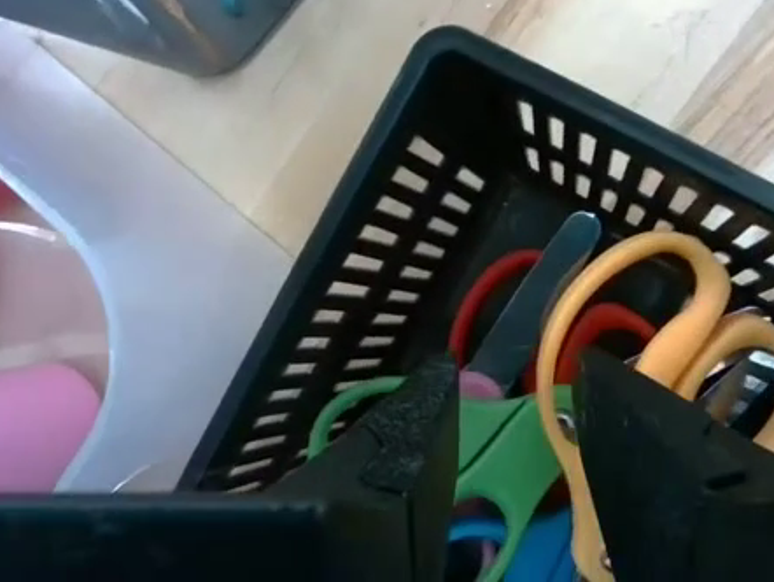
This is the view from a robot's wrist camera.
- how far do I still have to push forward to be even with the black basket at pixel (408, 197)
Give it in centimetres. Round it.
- Approx. 2 centimetres.
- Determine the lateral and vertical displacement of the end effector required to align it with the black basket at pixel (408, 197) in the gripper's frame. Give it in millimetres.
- 22 millimetres to the left, 30 millimetres up.
